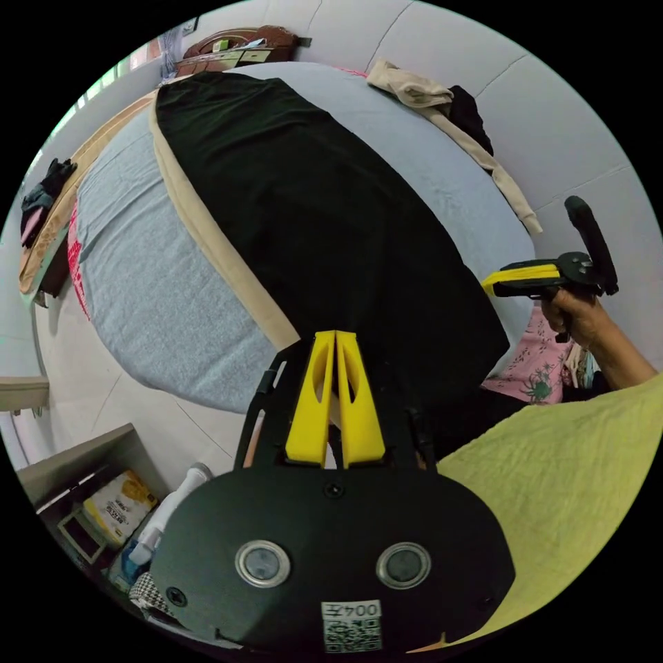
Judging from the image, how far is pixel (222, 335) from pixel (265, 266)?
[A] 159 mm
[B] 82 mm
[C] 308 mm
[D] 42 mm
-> [B]
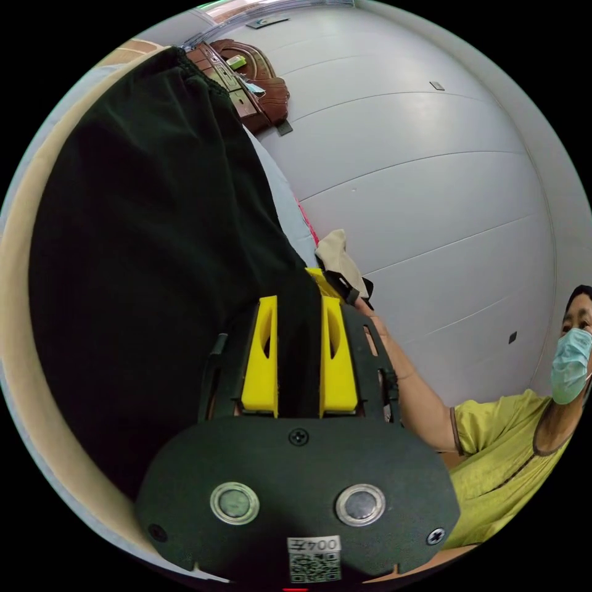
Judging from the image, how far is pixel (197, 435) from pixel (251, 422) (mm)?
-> 21 mm
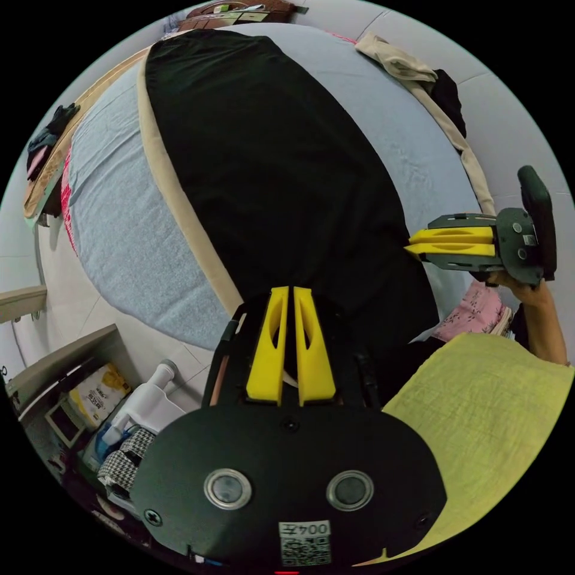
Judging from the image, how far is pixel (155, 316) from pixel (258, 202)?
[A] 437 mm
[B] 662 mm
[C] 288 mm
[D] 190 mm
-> [D]
